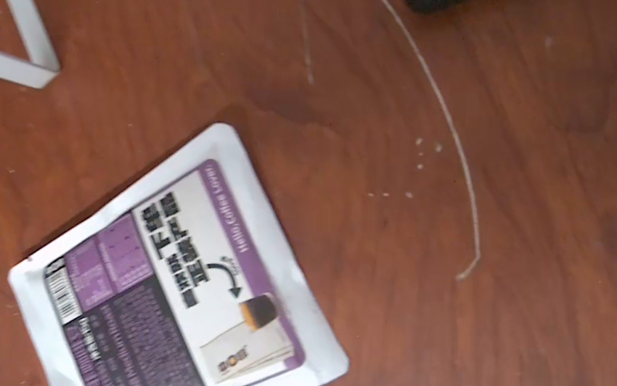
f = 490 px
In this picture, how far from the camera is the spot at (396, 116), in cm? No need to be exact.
Roughly 18 cm.
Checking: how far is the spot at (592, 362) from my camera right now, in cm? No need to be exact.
17 cm or so.
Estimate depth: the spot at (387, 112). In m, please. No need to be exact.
It's 0.18 m away.
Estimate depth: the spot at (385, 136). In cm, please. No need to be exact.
Approximately 18 cm.
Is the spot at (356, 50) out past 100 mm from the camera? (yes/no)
yes
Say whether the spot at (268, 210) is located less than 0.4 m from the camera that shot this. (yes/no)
yes
